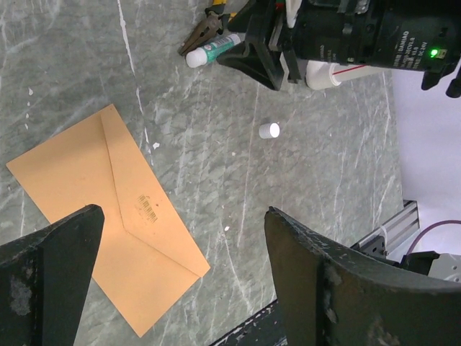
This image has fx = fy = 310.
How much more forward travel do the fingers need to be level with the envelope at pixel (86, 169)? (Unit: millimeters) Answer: 108 mm ahead.
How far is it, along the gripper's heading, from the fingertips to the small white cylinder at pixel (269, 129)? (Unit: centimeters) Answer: 22.9 cm forward.
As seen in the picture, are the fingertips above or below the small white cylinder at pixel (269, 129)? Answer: In the picture, the fingertips are below the small white cylinder at pixel (269, 129).
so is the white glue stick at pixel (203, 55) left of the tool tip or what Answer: No.
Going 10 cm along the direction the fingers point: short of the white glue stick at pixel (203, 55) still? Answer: Yes.
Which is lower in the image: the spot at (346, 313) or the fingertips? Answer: The spot at (346, 313) is lower in the image.
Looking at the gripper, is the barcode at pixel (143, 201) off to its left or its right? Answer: The barcode at pixel (143, 201)? left.
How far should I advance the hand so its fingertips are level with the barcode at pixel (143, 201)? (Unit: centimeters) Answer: Looks like 10.4 cm.
